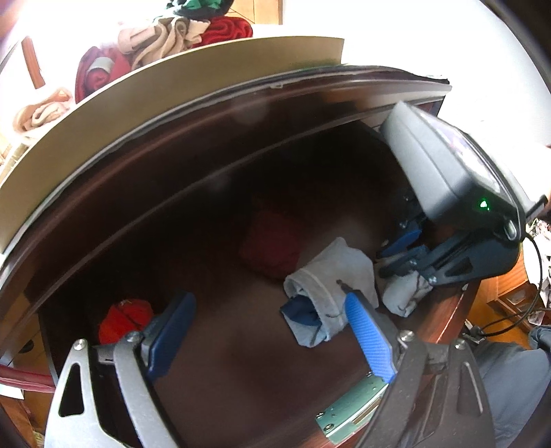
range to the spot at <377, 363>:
0.070 meters
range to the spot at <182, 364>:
0.157 meters
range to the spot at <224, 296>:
0.193 meters
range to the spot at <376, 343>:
0.075 meters
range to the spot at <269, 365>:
0.163 meters
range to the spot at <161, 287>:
0.193 meters
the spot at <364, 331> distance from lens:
0.089 meters
